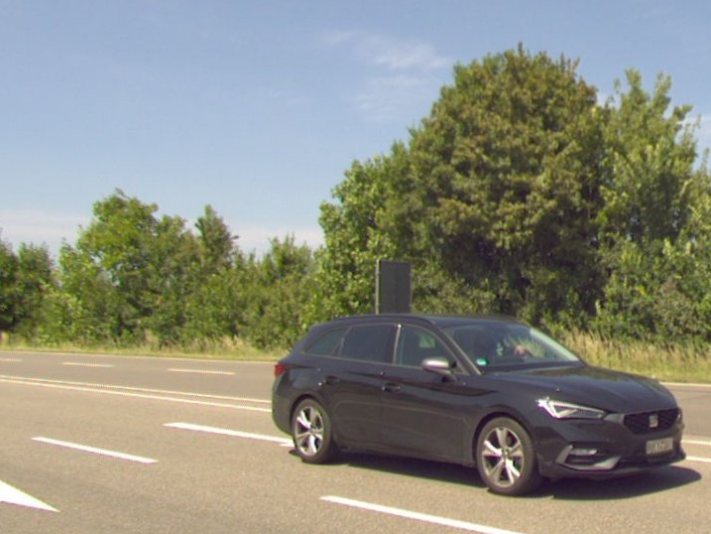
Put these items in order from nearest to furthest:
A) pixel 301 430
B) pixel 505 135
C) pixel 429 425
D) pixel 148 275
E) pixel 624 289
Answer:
pixel 429 425 → pixel 301 430 → pixel 624 289 → pixel 505 135 → pixel 148 275

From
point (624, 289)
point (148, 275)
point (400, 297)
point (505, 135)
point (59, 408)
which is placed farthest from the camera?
point (148, 275)

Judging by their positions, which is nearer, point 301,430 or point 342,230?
point 301,430

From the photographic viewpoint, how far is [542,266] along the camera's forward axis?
2814 centimetres

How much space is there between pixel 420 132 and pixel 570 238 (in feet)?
30.0

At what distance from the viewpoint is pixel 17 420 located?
1555 centimetres

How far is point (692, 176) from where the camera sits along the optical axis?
27.6m

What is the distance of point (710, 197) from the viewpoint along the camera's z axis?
1009 inches

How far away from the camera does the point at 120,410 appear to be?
16768mm

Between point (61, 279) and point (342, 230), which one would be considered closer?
point (342, 230)

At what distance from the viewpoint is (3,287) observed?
5966cm

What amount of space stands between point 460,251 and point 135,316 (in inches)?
782

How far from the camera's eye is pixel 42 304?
58.0 m

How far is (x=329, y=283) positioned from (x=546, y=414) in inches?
1071

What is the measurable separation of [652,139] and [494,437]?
19.1 meters

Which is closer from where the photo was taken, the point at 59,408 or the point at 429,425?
the point at 429,425

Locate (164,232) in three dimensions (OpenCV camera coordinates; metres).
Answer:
(-8.59, -1.51, 49.42)

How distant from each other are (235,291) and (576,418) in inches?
1341

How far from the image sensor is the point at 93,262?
2055 inches

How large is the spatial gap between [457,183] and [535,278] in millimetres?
3372

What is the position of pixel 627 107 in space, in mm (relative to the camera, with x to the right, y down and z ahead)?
(8122, -4699, 28888)

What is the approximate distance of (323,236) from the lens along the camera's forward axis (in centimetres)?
3636

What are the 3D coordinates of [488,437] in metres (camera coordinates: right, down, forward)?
(1.09, 1.36, 8.10)
